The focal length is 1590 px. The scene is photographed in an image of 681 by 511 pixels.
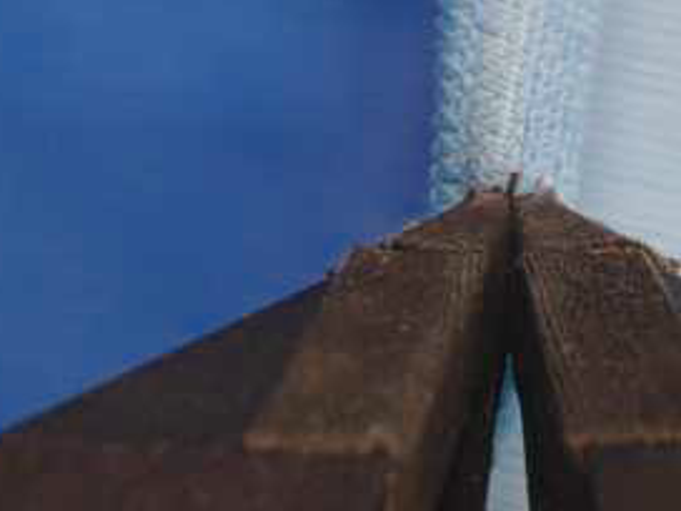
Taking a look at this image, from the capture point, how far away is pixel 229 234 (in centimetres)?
18.1

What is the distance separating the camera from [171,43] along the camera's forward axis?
185 mm

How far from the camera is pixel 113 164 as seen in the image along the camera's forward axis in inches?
7.31

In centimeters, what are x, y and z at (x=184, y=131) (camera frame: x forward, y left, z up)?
(18.4, 1.8, 1.4)

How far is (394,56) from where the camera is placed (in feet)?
0.582

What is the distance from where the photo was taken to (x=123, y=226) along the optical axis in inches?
7.27

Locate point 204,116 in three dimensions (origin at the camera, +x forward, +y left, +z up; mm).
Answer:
(183, 15, 16)

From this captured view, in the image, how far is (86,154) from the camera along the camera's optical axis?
0.187 meters

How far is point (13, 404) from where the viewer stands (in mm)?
186

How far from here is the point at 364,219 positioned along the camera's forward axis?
7.01 inches

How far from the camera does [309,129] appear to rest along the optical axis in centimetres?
18.0
